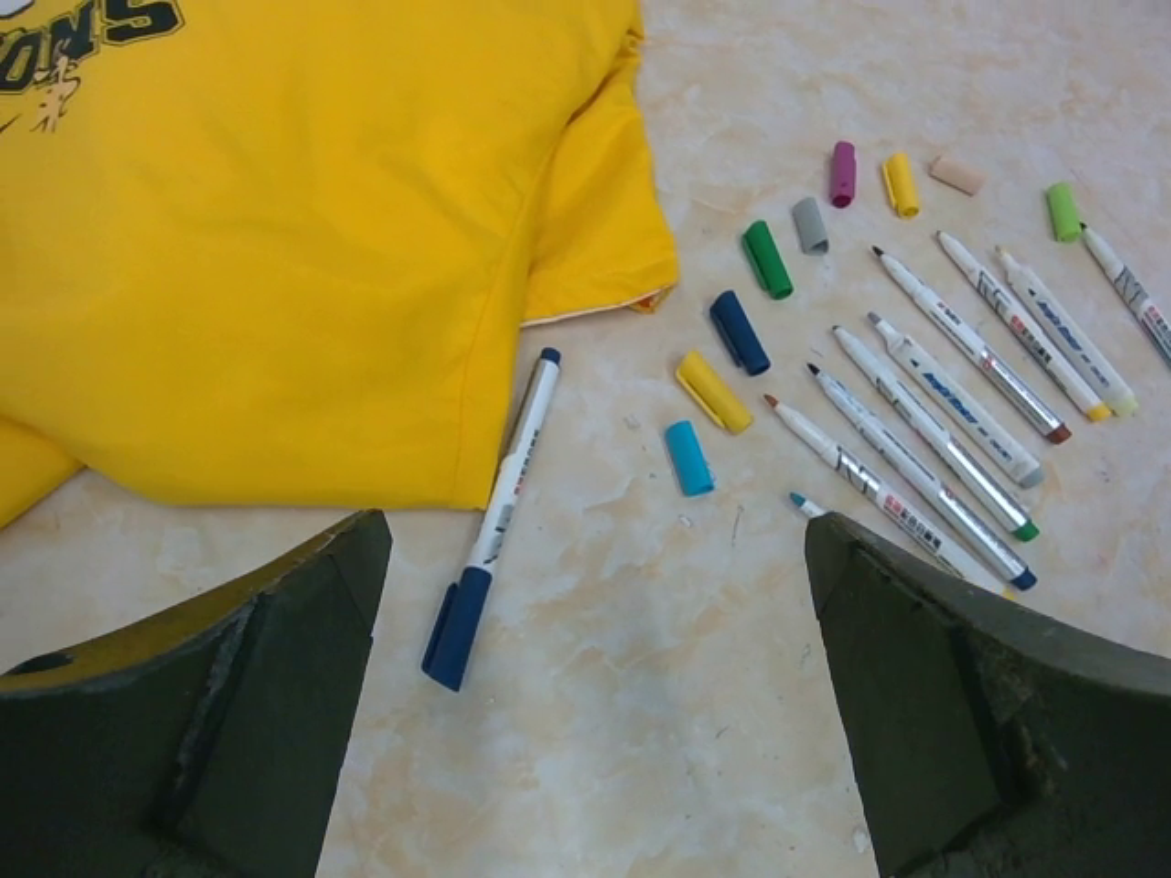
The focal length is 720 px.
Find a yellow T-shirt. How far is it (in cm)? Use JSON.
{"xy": [290, 220], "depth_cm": 25.1}
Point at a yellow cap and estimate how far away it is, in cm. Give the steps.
Position in the image: (698, 375)
Edges: (683, 360), (744, 431)
Apparent span = sqrt((744 - 683)**2 + (431 - 360)**2) = 94 px
True span ~ 4.0 cm
Distance from the camera = focal length * true span / apparent span = 720 * 4.0 / 94 = 30.6 cm
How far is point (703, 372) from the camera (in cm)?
31.2
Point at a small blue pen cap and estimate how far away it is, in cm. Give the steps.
Position in the image: (729, 319)
Edges: (718, 297), (757, 373)
Apparent span = sqrt((757 - 718)**2 + (373 - 297)**2) = 85 px
True span ~ 4.1 cm
Distance from the camera = focal length * true span / apparent span = 720 * 4.1 / 85 = 34.7 cm
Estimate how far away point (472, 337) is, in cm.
28.0
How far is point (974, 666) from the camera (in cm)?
8.3
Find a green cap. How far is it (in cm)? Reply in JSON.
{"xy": [762, 251], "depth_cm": 35.4}
